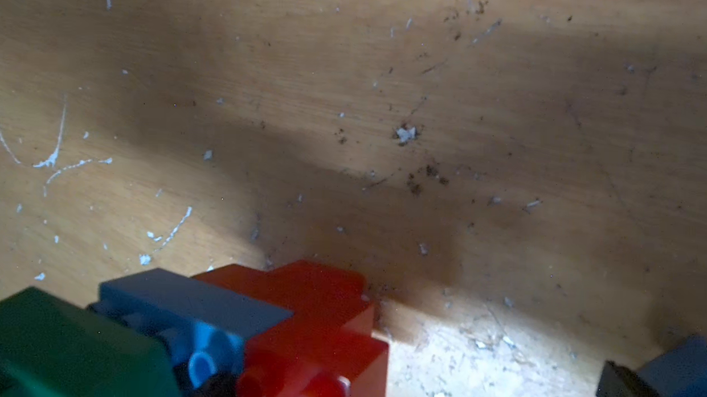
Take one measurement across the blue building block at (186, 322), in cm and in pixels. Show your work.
Real size ≈ 2.4 cm
Edges: (172, 364), (200, 281)
Size in the image = √((200 − 172)² + (364 − 281)²) = 88 px
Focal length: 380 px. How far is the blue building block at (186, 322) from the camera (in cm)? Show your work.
Distance = focal length × real size / size in the image = 380 × 2.4 / 88 = 10.4 cm
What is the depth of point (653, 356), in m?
0.109
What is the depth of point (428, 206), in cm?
13.4
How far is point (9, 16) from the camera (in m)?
0.241
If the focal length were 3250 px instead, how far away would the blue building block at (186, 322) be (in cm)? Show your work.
Distance = focal length × real size / size in the image = 3250 × 2.4 / 88 = 88.6 cm
